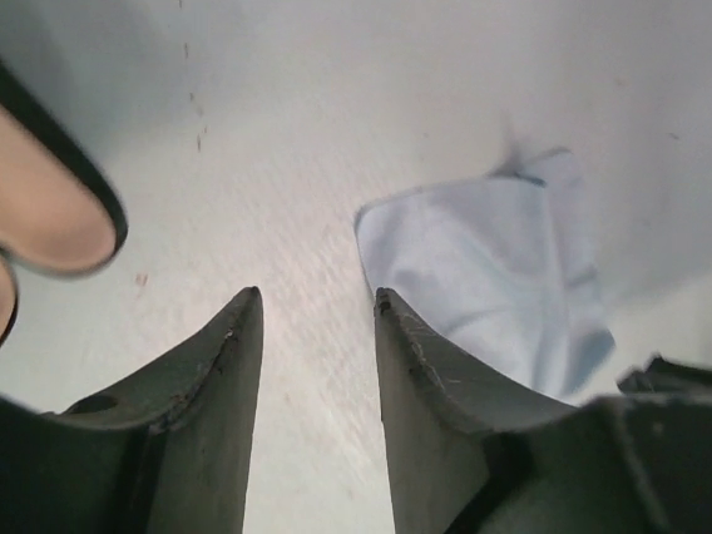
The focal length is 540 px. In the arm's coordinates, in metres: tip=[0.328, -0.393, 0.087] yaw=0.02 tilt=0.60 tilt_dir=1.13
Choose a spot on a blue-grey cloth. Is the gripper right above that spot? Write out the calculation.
Blue-grey cloth: at (474, 246)
Spot straight below the gripper: (269, 224)
Offset right in the image ≈ 0.092 m
Offset up in the image ≈ -0.021 m
Image right, in the arm's axes = (cos(yaw), sin(yaw)) = (cos(0.02), sin(0.02)) = (1.000, 0.020)
Image up, in the arm's axes = (-sin(yaw), cos(yaw)) = (-0.020, 1.000)
Move = offset right · image right + offset up · image up = 0.092 · (1.000, 0.020) + (-0.021) · (-0.020, 1.000) = (0.092, -0.019) m
Goal = tip + move = (0.328, -0.393) + (0.092, -0.019) = (0.420, -0.412) m
Length of the move = √(0.092² + (-0.019)²) = 0.094 m
Lined up (within 0.02 m)? 0.094 ≥ 0.02, so no
